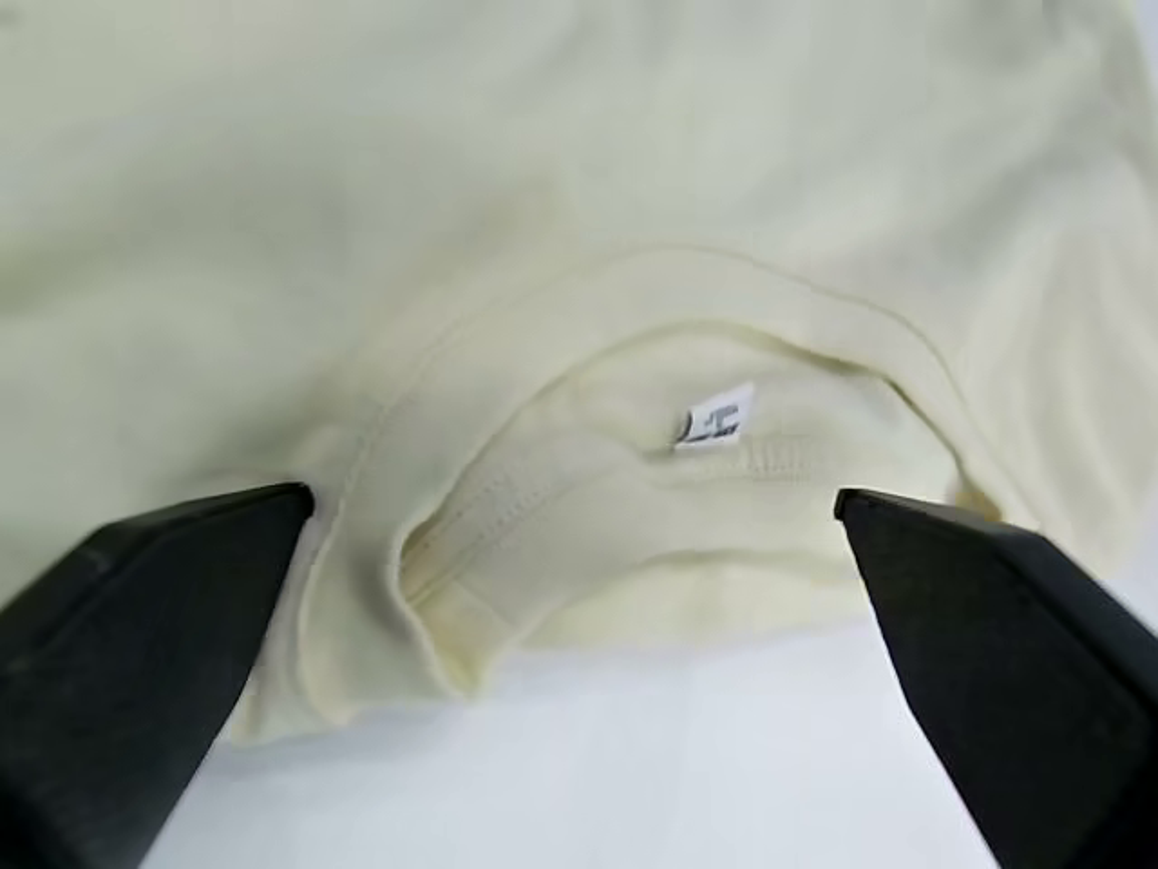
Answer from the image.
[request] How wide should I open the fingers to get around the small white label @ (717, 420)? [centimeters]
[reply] 1.0cm
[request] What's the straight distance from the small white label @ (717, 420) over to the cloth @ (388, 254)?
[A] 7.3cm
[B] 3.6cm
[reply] A
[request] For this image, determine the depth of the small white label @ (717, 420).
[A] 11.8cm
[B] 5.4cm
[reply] A
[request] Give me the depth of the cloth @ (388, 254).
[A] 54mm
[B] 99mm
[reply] B
